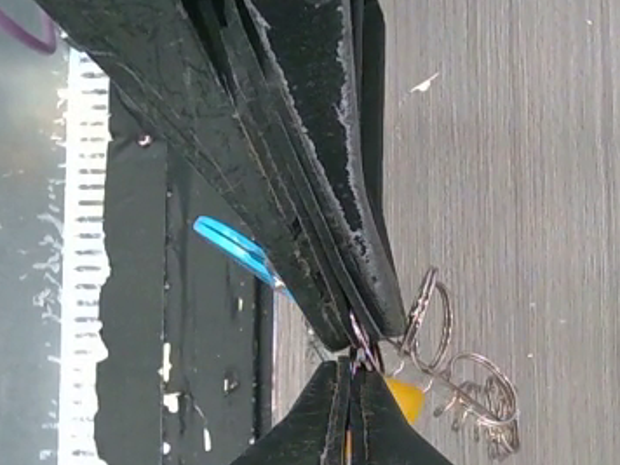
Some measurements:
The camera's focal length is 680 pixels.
Verify: the spot at pixel (230, 164) has smaller depth from the camera than the spot at pixel (11, 450).
Answer:
Yes.
Work out how far the spot at pixel (460, 443) is from the camera's viewpoint. (in metres)
Answer:
0.433 m.
What's the distance from my viewpoint to the spot at pixel (349, 336), in metres?
Answer:
0.145 m.
Under 0.19 m from the camera, the spot at pixel (220, 441)?
Answer:
No.
I want to know how far the spot at pixel (361, 185) is from the camera. (in metres)
Answer:
0.127 m.
